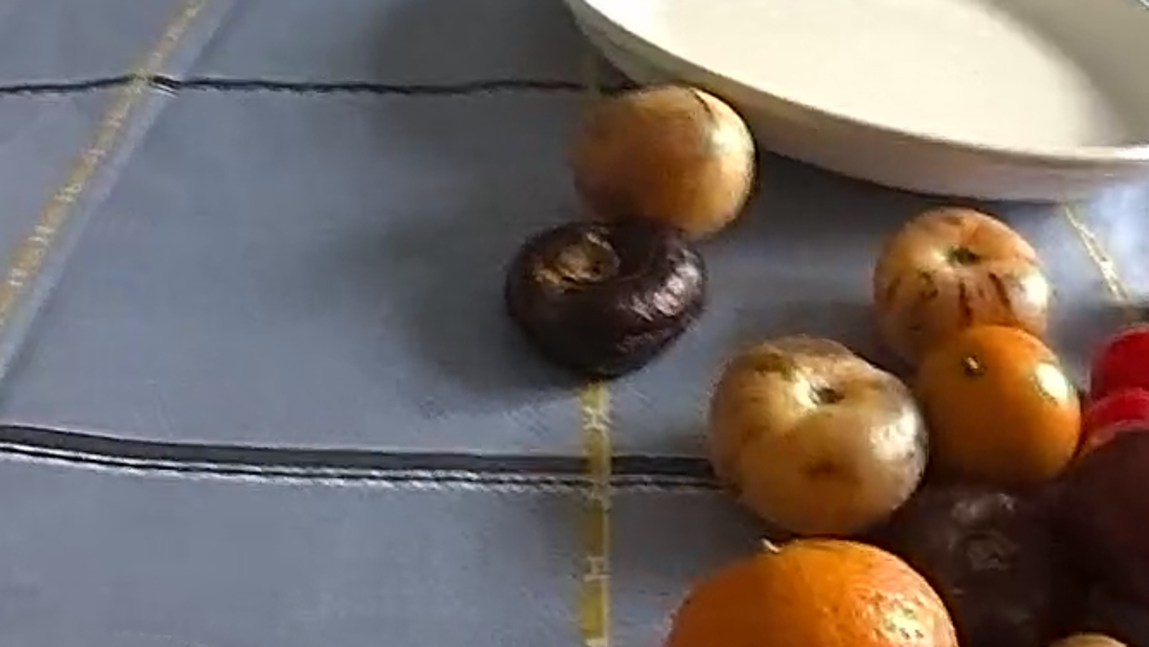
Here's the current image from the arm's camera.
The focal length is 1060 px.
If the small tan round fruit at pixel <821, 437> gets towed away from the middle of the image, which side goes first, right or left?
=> right
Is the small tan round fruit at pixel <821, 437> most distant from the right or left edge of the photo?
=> left
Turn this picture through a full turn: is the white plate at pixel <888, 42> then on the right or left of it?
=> right
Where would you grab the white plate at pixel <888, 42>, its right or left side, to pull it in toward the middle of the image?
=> left
